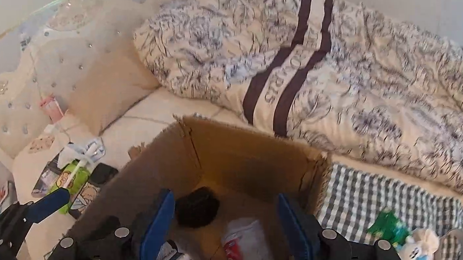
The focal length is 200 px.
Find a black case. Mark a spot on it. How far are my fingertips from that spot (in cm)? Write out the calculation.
Where the fingertips would meet: at (227, 196), depth ≈ 12.9 cm
Black case: at (197, 211), depth ≈ 29.7 cm
Forward = object depth − fingertip depth = 29.7 − 12.9 = 16.8 cm
Right of the fingertips ≈ -4.5 cm
Down from the fingertips ≈ 7.2 cm
Total distance = √(forward² + right² + down²) = √(16.8² + (-4.5)² + 7.2²) = 18.8 cm
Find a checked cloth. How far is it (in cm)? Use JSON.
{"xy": [374, 193], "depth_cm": 29.1}
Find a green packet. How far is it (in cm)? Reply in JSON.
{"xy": [390, 225], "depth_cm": 21.8}
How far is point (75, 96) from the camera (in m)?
0.707
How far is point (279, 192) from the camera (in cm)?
29.0
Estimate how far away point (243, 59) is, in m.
0.549
